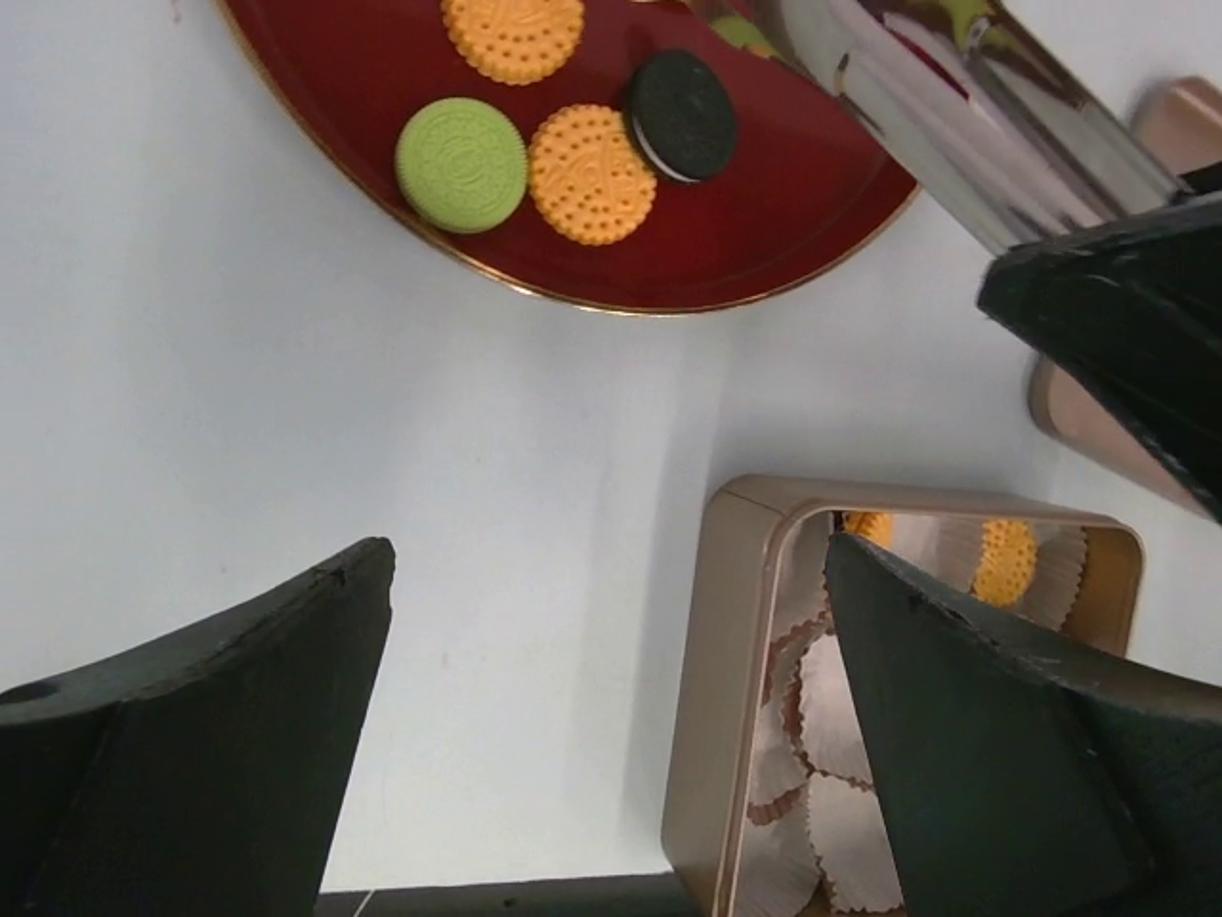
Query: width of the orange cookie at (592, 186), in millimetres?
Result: 41 millimetres
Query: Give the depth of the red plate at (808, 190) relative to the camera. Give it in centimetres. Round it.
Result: 30 centimetres
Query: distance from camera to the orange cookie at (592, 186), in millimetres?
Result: 265 millimetres
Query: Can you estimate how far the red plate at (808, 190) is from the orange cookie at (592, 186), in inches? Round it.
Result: 4 inches
